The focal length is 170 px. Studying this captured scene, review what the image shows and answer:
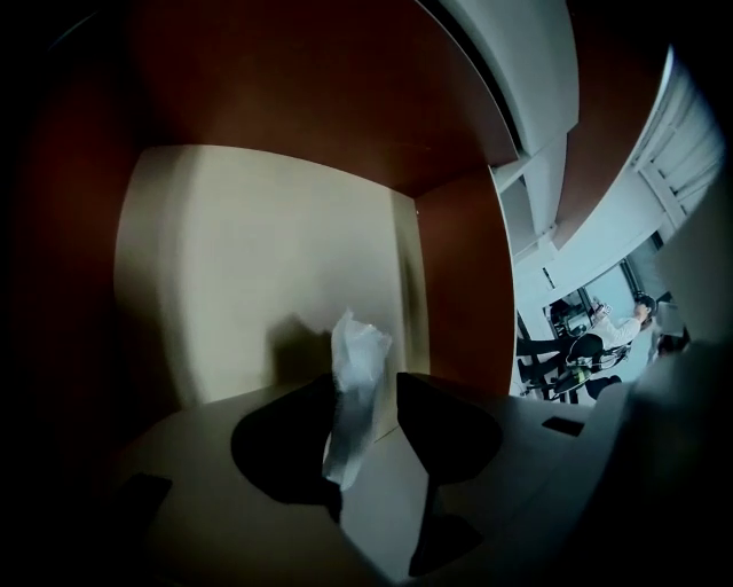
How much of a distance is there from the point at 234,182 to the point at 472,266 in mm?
225

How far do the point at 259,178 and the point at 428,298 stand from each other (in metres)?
0.214

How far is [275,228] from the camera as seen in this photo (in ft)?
0.376

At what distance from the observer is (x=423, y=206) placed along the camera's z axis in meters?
0.203

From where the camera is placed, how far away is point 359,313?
15.3 centimetres

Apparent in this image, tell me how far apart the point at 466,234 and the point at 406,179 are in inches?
3.53

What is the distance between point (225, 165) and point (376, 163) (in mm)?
129

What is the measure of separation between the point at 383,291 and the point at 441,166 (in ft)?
0.471

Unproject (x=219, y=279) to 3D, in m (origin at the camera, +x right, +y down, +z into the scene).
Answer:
(-0.096, -0.008, 0.092)

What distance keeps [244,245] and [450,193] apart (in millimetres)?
209

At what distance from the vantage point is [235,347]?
9.3 cm

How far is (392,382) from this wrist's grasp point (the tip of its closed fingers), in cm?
8.0

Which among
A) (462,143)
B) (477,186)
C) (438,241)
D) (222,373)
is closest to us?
(222,373)

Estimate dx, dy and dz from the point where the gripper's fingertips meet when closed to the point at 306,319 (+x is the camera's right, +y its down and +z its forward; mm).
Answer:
(-54, -32, 14)

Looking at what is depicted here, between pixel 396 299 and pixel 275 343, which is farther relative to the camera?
pixel 396 299

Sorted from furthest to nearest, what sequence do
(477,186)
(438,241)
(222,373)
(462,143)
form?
(438,241) → (477,186) → (462,143) → (222,373)

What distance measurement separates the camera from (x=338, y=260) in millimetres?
145

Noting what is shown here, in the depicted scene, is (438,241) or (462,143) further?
(438,241)

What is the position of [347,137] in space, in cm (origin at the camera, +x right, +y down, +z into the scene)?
(-1.6, -11.9, 10.7)

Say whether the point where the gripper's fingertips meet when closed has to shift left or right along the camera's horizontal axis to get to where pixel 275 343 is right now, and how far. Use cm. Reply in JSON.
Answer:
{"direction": "left", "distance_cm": 7.2}

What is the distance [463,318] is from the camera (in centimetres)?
17.7

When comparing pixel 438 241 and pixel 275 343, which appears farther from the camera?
pixel 438 241

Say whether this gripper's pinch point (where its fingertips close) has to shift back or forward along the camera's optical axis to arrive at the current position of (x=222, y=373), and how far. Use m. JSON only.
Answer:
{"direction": "back", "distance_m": 0.024}

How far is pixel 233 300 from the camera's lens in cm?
9.6

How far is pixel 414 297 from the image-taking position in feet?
0.654

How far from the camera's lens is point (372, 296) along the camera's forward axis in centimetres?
16.4

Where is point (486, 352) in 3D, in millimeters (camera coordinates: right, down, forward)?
(125, 65, 157)
